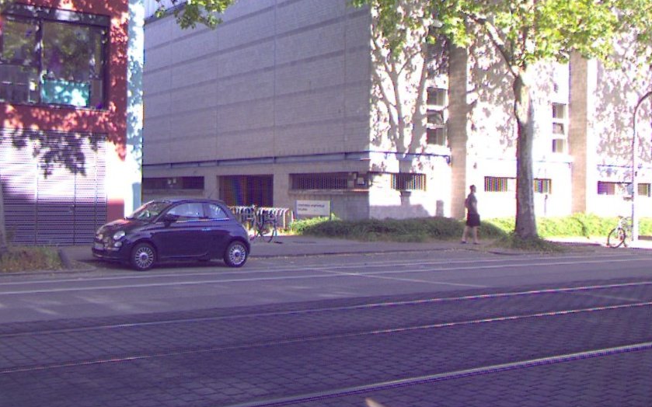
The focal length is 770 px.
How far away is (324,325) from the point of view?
25.9ft

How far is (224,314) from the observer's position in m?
8.37

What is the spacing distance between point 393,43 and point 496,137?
9.45 metres

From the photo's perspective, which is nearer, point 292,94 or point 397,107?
point 397,107

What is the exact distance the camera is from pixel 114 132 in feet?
69.2

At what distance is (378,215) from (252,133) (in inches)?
327

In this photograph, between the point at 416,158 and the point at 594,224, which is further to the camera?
the point at 594,224

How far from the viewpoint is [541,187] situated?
34.6 m

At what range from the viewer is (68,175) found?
66.4ft

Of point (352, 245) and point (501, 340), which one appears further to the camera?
point (352, 245)

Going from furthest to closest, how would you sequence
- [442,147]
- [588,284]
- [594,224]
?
[594,224]
[442,147]
[588,284]

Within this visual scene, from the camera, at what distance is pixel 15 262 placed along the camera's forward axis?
14028 mm

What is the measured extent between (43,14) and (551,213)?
69.3 feet

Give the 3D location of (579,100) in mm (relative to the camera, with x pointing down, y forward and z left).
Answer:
(-4228, 34941, -10436)

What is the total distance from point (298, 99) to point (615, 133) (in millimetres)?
15844

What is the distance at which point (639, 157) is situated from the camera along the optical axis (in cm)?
3917

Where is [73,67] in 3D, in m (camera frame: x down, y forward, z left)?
(-4.54, 25.47, 8.76)

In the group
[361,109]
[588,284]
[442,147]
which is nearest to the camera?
[588,284]

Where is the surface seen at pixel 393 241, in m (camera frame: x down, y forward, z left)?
(1.06, 23.68, -1.89)

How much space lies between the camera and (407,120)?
28.9 metres

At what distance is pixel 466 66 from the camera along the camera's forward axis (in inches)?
1179

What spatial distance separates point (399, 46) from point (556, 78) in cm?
950

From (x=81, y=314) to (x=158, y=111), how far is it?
104 feet
